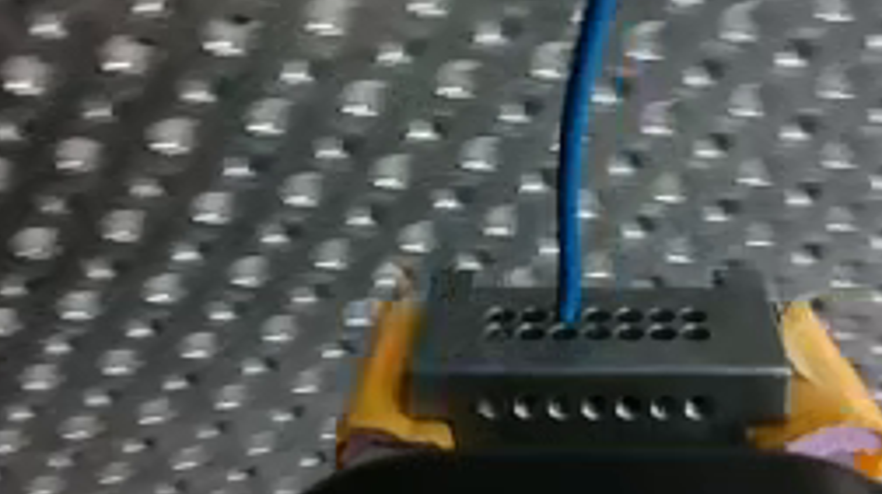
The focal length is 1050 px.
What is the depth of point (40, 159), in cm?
21.7
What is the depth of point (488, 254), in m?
0.248
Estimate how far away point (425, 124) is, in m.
0.223
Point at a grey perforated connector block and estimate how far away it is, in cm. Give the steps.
Pixel: (663, 373)
Endpoints: (411, 359), (785, 359)
Size in the image = 785 - 411 = 374 px
True size ≈ 4.0 cm
Depth = focal length * true size / size in the image = 1050 * 4.0 / 374 = 11.2 cm
